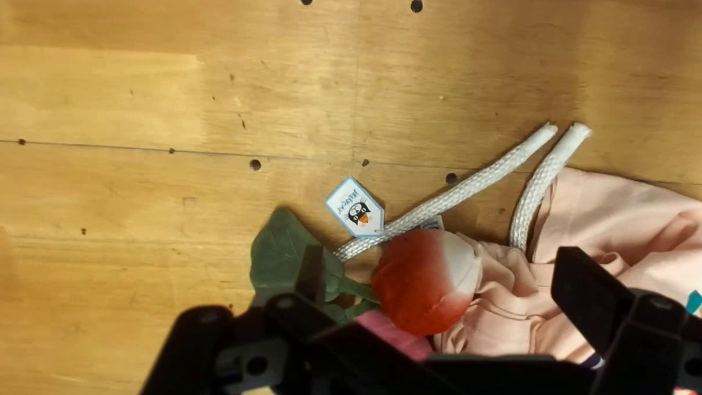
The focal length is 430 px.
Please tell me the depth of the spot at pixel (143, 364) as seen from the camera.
41.3cm
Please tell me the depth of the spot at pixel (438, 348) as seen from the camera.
35.1cm
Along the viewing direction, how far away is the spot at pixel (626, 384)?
7.6cm
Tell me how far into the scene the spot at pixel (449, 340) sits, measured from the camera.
33.6cm
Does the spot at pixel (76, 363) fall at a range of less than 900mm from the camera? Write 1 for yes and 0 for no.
1
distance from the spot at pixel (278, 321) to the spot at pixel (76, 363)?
41.9cm
